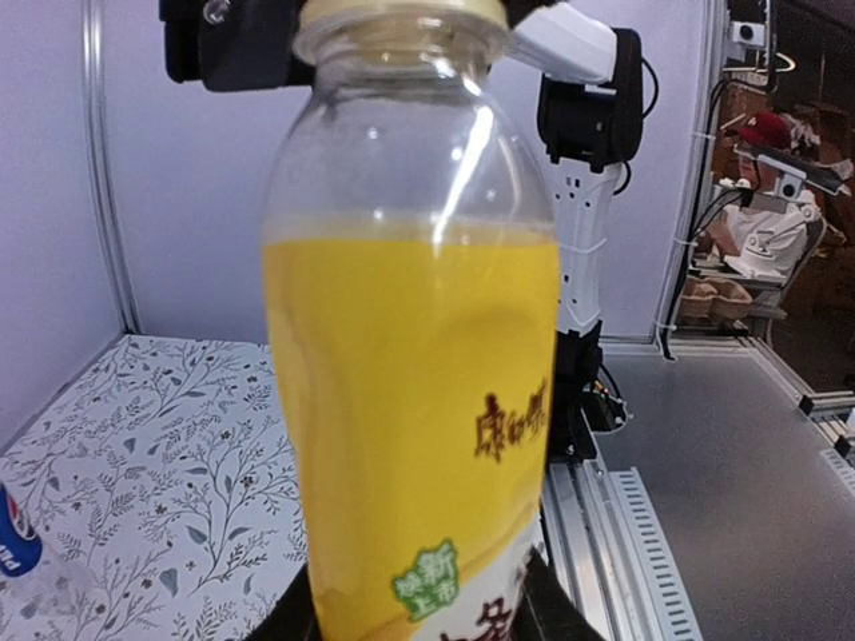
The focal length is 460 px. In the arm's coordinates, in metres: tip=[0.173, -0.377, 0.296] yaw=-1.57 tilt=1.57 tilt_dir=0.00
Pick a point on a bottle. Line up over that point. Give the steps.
Bottle: pixel (414, 273)
Going straight down, the gripper lands at: (424, 545)
Offset right in the picture ~ -0.003 m
Offset up in the picture ~ -0.021 m, ignoring height (the point only appears above the landing spot because of the viewpoint)
Picture right, in the arm's axes = (cos(yaw), sin(yaw)) = (cos(-1.57), sin(-1.57)) = (0.001, -1.000)
Picture up, in the arm's axes = (-sin(yaw), cos(yaw)) = (1.000, 0.001)
Move = offset right * picture right + offset up * picture up = -0.003 * (0.001, -1.000) + (-0.021) * (1.000, 0.001) = (-0.021, 0.003) m
Goal = tip + move = (0.173, -0.377) + (-0.021, 0.003) = (0.152, -0.374) m
Distance to move = sqrt((-0.021)**2 + 0.003**2) = 0.021 m
Lined up to begin with (within 0.02 m)? 0.021 >= 0.02, so no
